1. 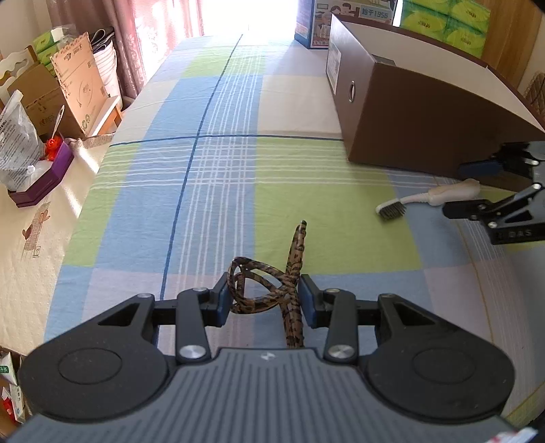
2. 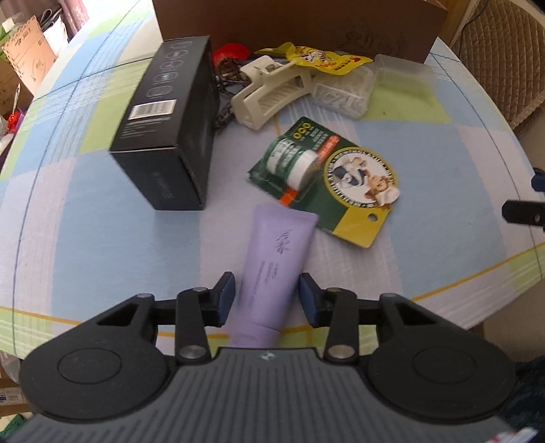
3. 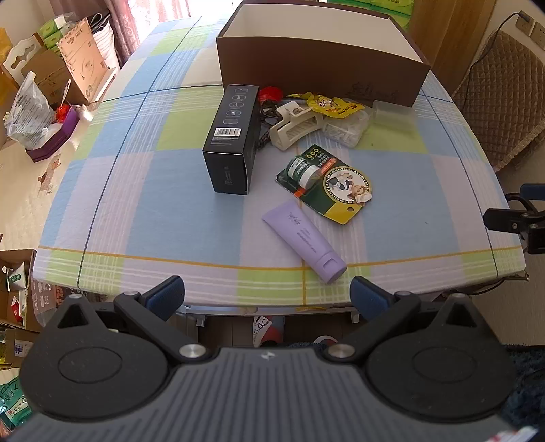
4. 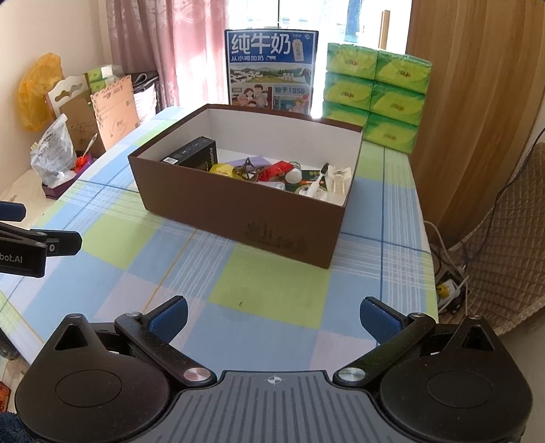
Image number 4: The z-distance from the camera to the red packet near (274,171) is 46.9 cm.
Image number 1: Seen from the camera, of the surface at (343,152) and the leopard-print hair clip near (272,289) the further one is the surface at (343,152).
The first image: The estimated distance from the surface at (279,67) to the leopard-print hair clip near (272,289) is 40.8 cm.
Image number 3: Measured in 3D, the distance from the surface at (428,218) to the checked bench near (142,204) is 38.9 cm.
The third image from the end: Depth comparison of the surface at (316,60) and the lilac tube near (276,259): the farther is the surface at (316,60).
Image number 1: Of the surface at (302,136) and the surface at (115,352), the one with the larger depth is the surface at (302,136).
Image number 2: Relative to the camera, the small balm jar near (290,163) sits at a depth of 17.4 cm.
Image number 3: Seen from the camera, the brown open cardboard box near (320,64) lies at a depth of 33.4 cm.
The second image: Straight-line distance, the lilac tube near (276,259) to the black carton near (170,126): 9.8 cm.
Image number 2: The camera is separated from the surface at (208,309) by 9.9 cm.
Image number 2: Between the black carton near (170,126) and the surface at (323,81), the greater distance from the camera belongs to the surface at (323,81).
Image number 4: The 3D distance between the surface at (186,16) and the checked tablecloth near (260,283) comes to 174.0 cm.
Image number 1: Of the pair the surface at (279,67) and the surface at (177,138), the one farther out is the surface at (279,67).
